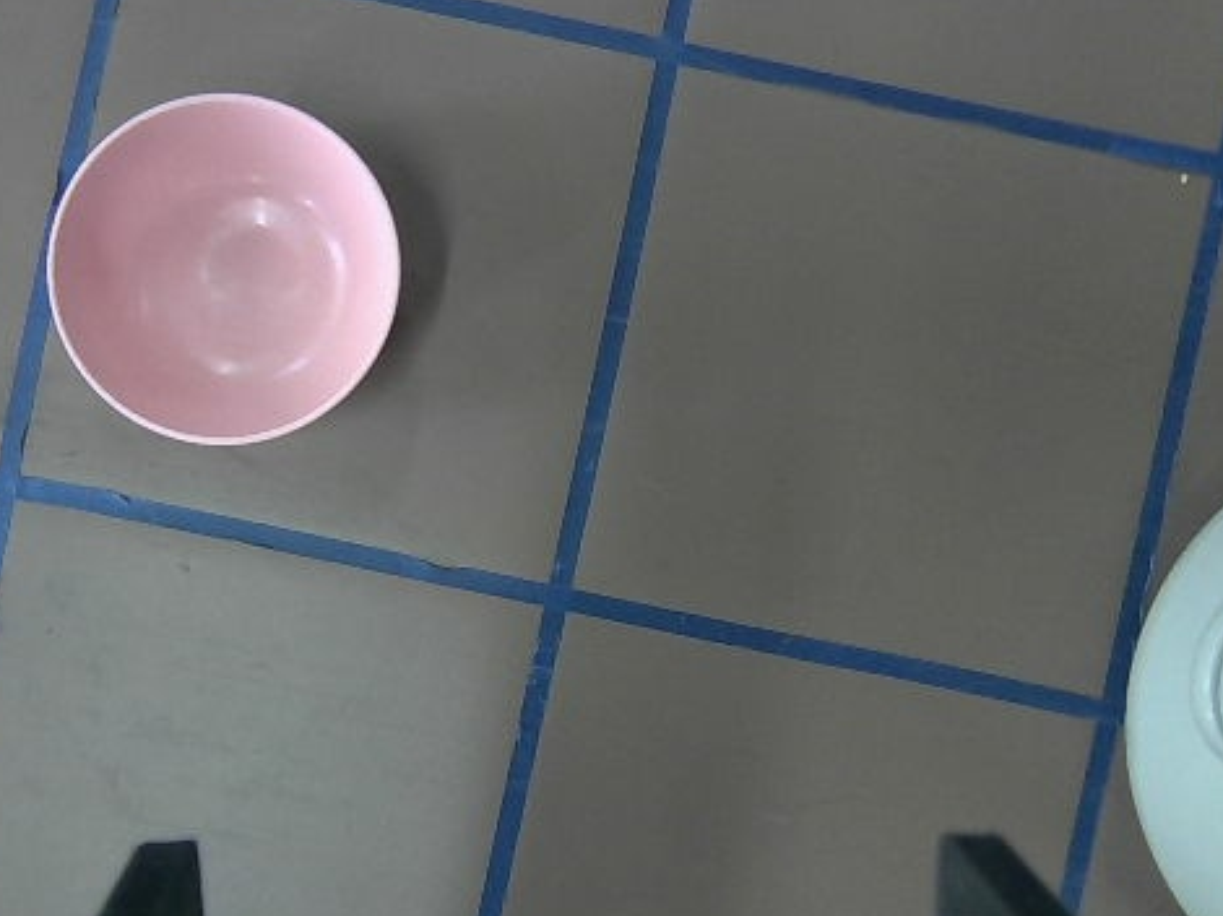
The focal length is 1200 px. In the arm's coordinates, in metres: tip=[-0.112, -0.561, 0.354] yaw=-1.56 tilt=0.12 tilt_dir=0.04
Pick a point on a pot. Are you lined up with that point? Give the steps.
Pot: pixel (1221, 719)
Where the gripper would land: (501, 583)
Gap right in the picture ≈ 0.287 m
Gap up in the picture ≈ -0.054 m
Picture right, in the arm's axes = (cos(yaw), sin(yaw)) = (cos(-1.56), sin(-1.56)) = (0.011, -1.000)
Picture up, in the arm's axes = (-sin(yaw), cos(yaw)) = (1.000, 0.011)
Move = gap right × picture right + gap up × picture up = 0.287 × (0.011, -1.000) + (-0.054) × (1.000, 0.011) = (-0.051, -0.288) m
Target = tip + move = (-0.112, -0.561) + (-0.051, -0.288) = (-0.163, -0.849) m
Length of the move = √((-0.051)² + (-0.288)²) = 0.292 m
Lined up (within 0.02 m)? 0.292 ≥ 0.02, so no
